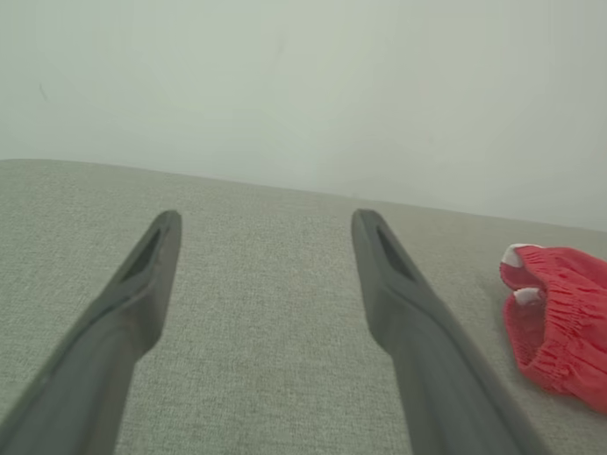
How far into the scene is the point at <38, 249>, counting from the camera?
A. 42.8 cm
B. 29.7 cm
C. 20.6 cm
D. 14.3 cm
B. 29.7 cm
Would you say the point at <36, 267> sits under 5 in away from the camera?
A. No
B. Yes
A. No
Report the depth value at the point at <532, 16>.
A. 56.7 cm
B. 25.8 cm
A. 56.7 cm
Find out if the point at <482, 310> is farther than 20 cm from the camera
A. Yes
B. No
A. Yes
